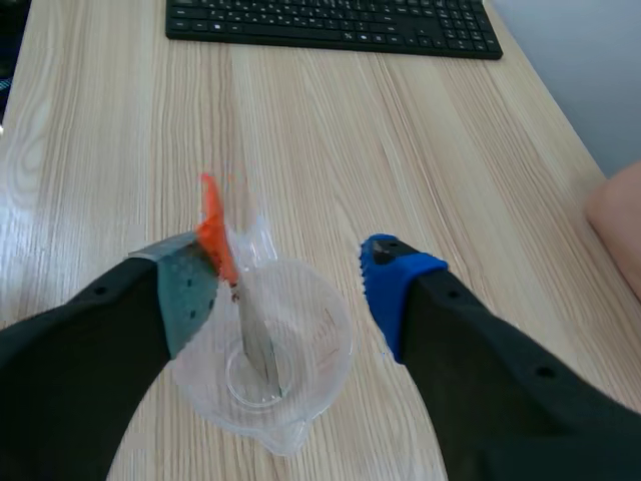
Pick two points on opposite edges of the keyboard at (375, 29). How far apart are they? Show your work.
Real span ≈ 41.1 cm
Opposite edges: (166, 29), (492, 29)
Span in pixels = 492 − 166 = 326 px
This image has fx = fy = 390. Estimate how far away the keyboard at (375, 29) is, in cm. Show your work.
Depth = focal length × real span / span in pixels = 390 × 41.1 / 326 = 49.2 cm
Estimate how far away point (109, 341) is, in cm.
9.2
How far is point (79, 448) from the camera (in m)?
0.084
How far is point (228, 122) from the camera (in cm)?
38.0
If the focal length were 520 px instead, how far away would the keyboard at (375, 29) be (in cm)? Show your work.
Depth = focal length × real span / span in pixels = 520 × 41.1 / 326 = 65.6 cm
